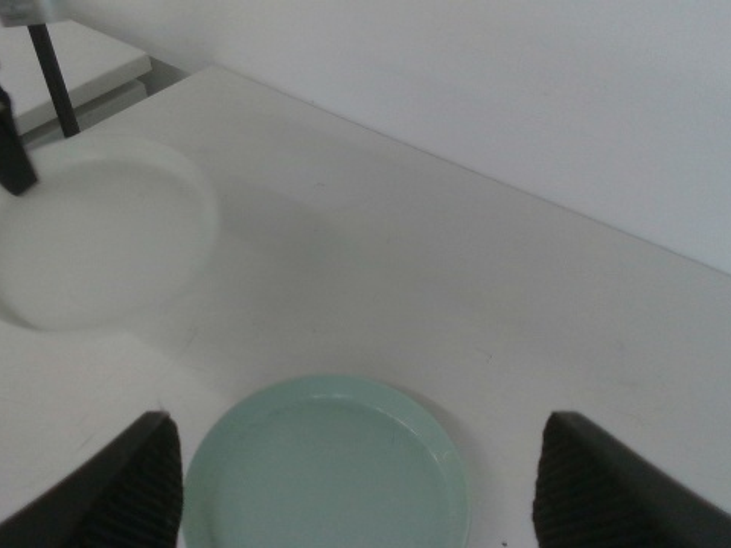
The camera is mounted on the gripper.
Q1. In the wrist view, how should the gripper be shifted to sit in line with the mint green bowl at (323,465)? Use cm. Return JSON. Positive means right and up.
A1. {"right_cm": -1, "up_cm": -22}

Q2. Give the depth of the mint green bowl at (323,465) relative to the camera. Use cm. Return JSON.
A2. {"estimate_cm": 48}

